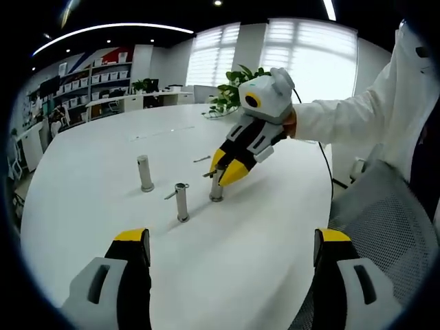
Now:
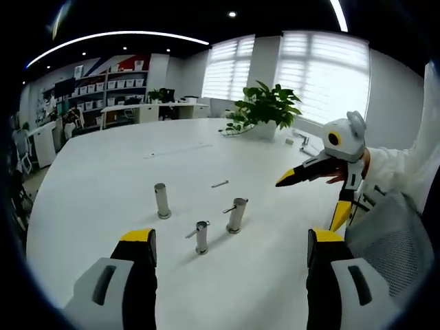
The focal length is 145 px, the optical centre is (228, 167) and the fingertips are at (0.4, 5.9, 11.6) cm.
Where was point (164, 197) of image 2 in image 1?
[147, 169]
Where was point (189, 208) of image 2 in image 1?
[171, 180]
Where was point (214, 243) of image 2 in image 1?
[197, 211]
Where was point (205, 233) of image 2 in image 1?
[185, 197]
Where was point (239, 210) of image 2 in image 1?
[219, 174]
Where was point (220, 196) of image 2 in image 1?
[202, 168]
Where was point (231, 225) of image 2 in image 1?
[213, 193]
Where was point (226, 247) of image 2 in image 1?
[209, 214]
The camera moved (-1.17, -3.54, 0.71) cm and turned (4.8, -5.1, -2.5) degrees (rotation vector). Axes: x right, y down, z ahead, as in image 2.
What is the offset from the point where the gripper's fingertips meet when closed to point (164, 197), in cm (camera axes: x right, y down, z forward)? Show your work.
Same point in image 1: (147, 169)
Lens distortion: too large to triangulate
Depth by eye: about 22.0 cm
Right of the camera: about -10.7 cm
Down from the camera: about 4.9 cm
Offset = (right, down, depth) - fingertips = (-10.7, 4.9, 22.0) - (0.4, 5.9, 11.6) = (-11.1, -1.0, 10.4) cm
Between the fingers? no
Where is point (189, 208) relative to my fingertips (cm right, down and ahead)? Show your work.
Same point in image 1: (171, 180)
Lens distortion: too large to triangulate
Depth by eye: about 27.1 cm
Right of the camera: about -7.8 cm
Down from the camera: about 8.1 cm
Offset = (right, down, depth) - fingertips = (-7.8, 8.1, 27.1) - (0.4, 5.9, 11.6) = (-8.2, 2.2, 15.5) cm
Between the fingers? no
